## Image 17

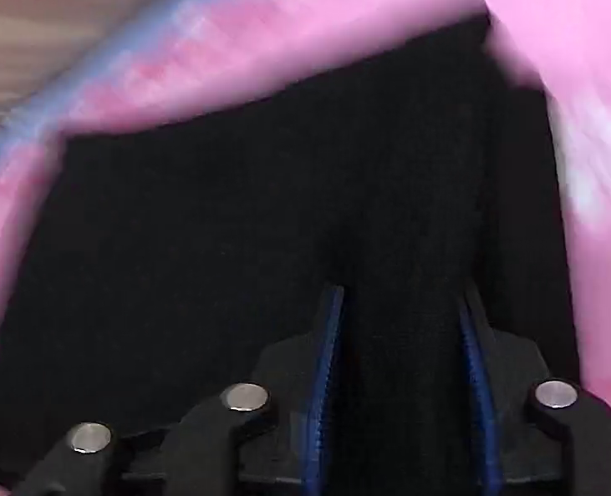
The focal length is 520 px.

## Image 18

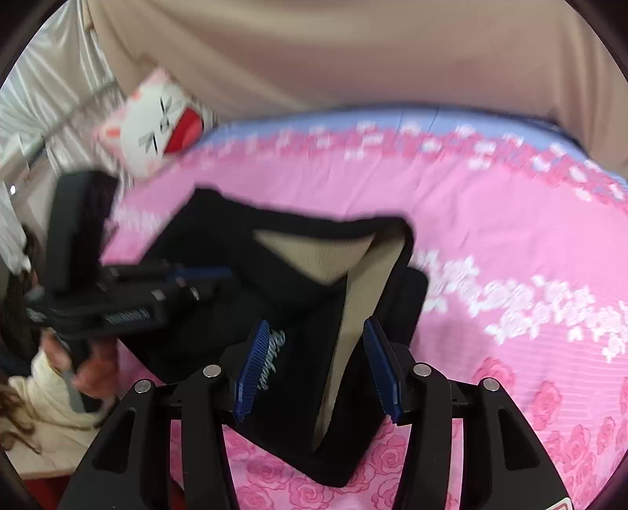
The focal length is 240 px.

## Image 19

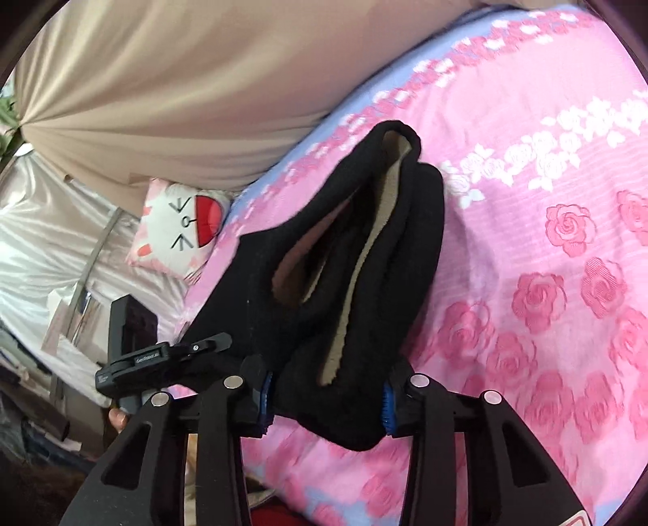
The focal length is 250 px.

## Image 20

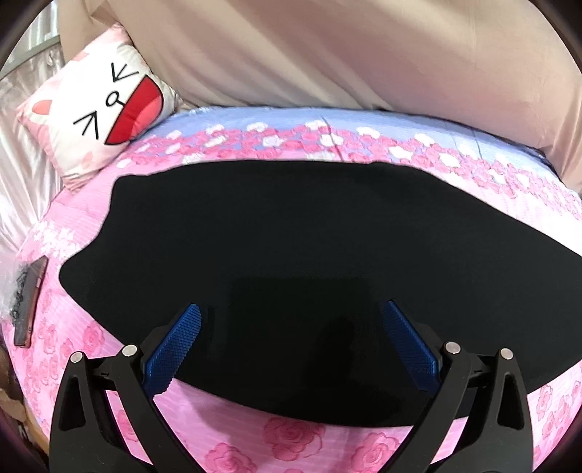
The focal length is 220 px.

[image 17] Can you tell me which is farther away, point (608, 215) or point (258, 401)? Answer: point (608, 215)
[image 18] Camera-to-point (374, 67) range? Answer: about 30.7 centimetres
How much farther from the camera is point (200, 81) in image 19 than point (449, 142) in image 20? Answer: 4.8 centimetres
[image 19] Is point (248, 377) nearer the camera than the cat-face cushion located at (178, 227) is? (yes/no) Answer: yes
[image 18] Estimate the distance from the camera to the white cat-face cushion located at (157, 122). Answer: about 56.7 centimetres
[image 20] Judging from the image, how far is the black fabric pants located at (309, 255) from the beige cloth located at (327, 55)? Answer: about 33.6 centimetres
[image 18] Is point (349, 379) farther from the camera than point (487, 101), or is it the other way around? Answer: point (487, 101)
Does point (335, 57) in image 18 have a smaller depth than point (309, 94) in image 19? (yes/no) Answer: yes
